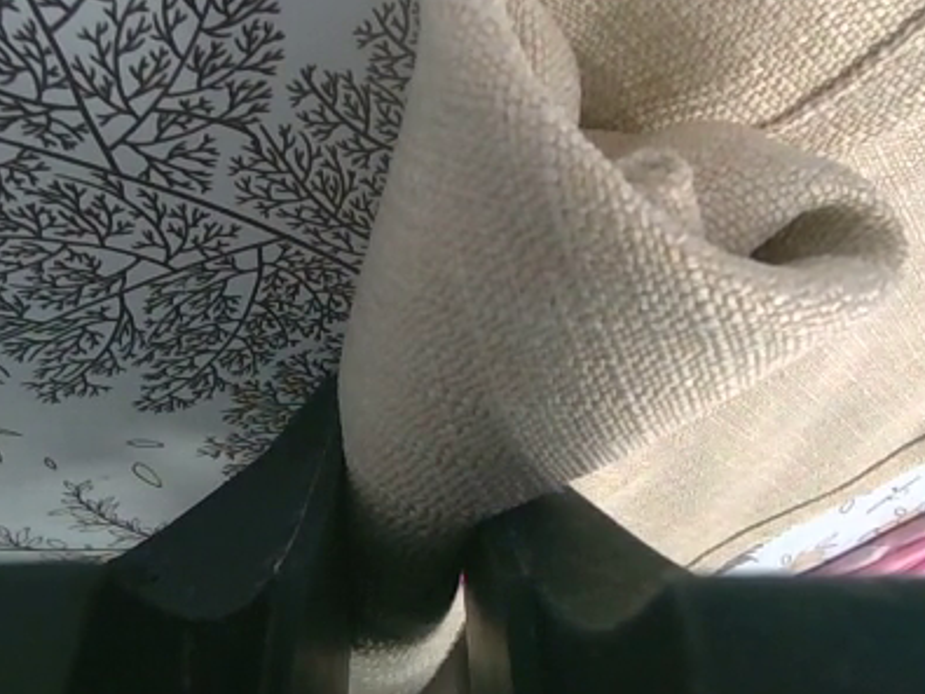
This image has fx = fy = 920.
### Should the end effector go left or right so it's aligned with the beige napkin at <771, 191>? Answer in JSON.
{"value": "right"}

